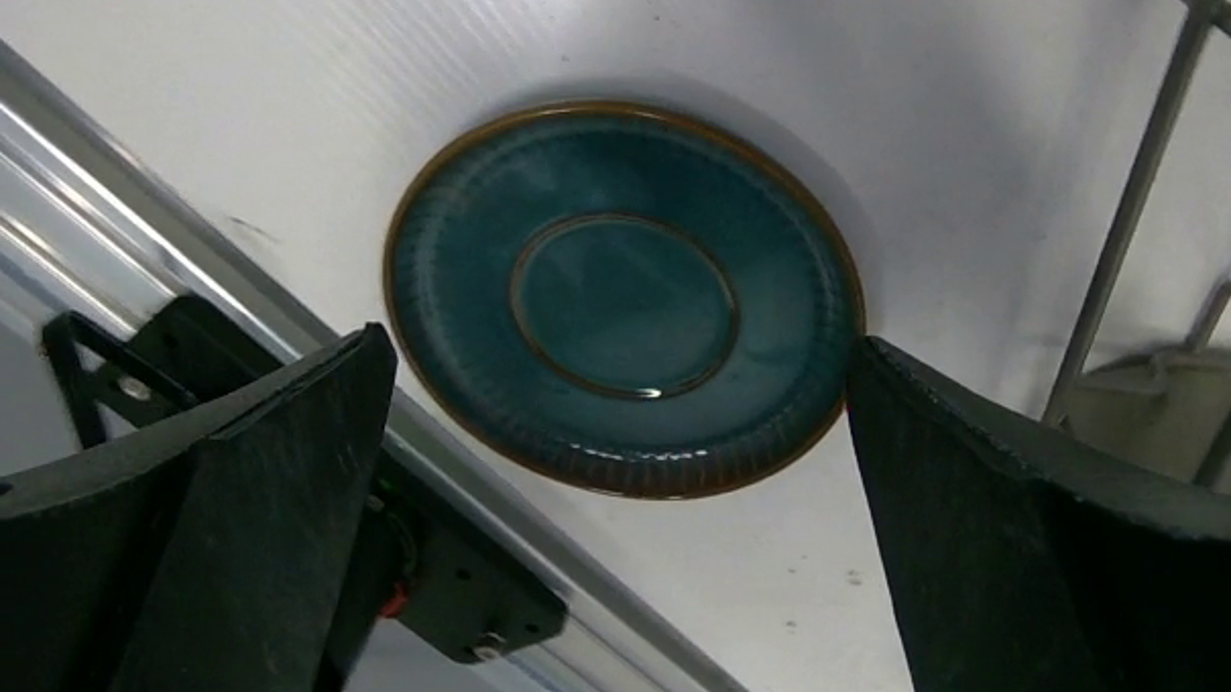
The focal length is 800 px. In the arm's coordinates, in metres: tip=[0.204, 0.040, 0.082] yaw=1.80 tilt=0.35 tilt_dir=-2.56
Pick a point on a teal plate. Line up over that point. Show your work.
Teal plate: pixel (625, 300)
Going straight down, the gripper lands at: (662, 179)
Offset right in the image ≈ -0.010 m
Offset up in the image ≈ -0.042 m
Image right, in the arm's axes = (cos(yaw), sin(yaw)) = (cos(1.80), sin(1.80)) = (-0.227, 0.974)
Image up, in the arm's axes = (-sin(yaw), cos(yaw)) = (-0.974, -0.227)
Move = offset right × image right + offset up × image up = -0.010 × (-0.227, 0.974) + (-0.042) × (-0.974, -0.227) = (0.043, 0.000) m
New position = tip + move = (0.204, 0.040) + (0.043, 0.000) = (0.247, 0.040) m
Distance to move = √(0.043² + 0.000²) = 0.043 m
Lined up already (within 0.02 m)? 0.043 ≥ 0.02, so no
